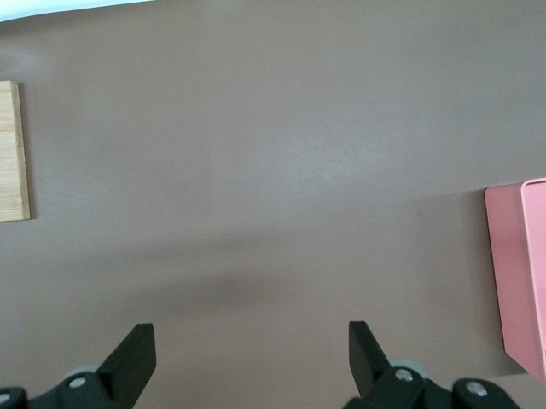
### distance from camera to the surface at (x=121, y=382)?
approximately 118 mm

### How much distance separates the camera from the bin at (x=520, y=273)?
approximately 505 mm

### What depth does the camera see the surface at (x=478, y=97) at?
approximately 574 mm

### How far apart are the surface at (x=312, y=237) and the surface at (x=15, y=152) in real space, point to point?
approximately 535 mm

### Distance of the surface at (x=395, y=20) from the lens?
approximately 571 mm

